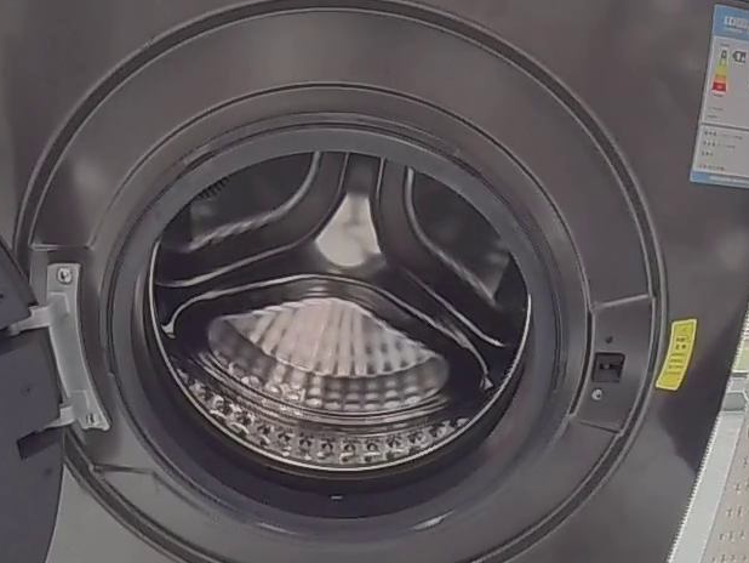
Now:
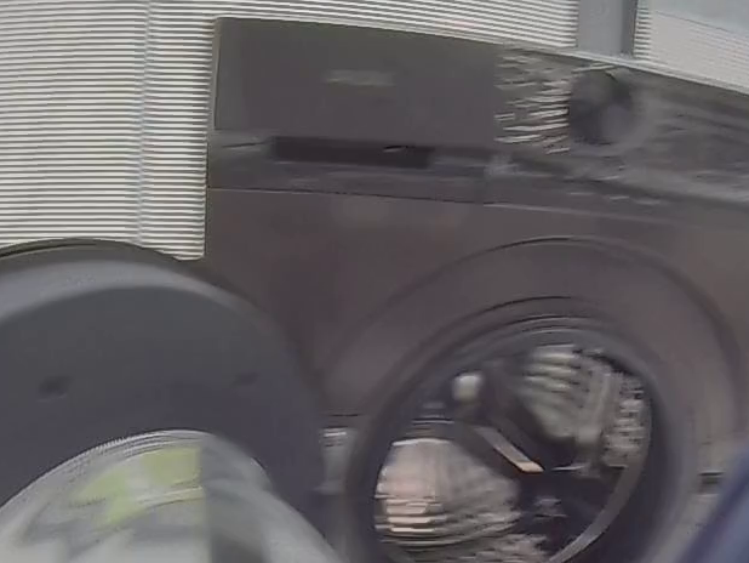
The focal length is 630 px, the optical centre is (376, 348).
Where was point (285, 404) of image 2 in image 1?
out of view
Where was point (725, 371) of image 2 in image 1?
[621, 199]
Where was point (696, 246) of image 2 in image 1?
[533, 2]
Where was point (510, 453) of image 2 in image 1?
[433, 322]
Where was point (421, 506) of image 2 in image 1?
[319, 379]
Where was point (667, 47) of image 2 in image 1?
out of view
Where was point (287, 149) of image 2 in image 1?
out of view
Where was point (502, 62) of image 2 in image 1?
out of view
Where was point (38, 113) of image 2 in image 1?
out of view
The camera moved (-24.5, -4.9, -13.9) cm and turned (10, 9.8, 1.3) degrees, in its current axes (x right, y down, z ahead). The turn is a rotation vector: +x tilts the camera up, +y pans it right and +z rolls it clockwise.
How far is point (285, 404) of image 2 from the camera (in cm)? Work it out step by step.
Match in image 1: out of view, so can't triangulate
Depth: about 38.2 cm
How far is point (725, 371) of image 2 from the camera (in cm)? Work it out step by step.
Match in image 1: (621, 199)
Lens distortion: too large to triangulate
Depth: about 54.4 cm
